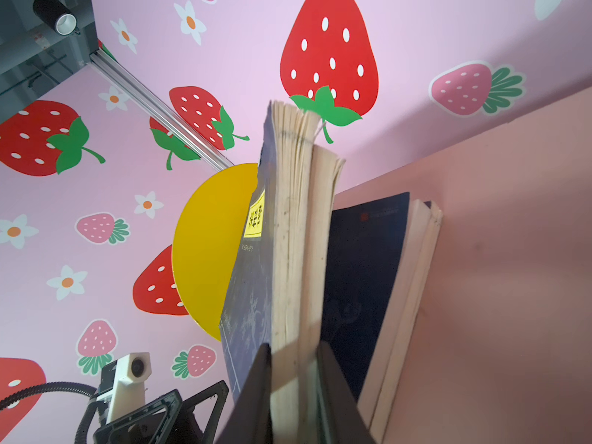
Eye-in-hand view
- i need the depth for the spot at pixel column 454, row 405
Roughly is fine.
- 10 cm
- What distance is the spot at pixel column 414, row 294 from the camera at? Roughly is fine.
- 13 cm
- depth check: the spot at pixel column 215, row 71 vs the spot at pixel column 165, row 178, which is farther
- the spot at pixel column 165, row 178
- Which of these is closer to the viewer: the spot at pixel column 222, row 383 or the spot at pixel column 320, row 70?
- the spot at pixel column 222, row 383
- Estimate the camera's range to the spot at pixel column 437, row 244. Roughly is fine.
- 15 cm
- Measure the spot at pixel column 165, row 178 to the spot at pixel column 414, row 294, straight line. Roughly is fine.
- 67 cm
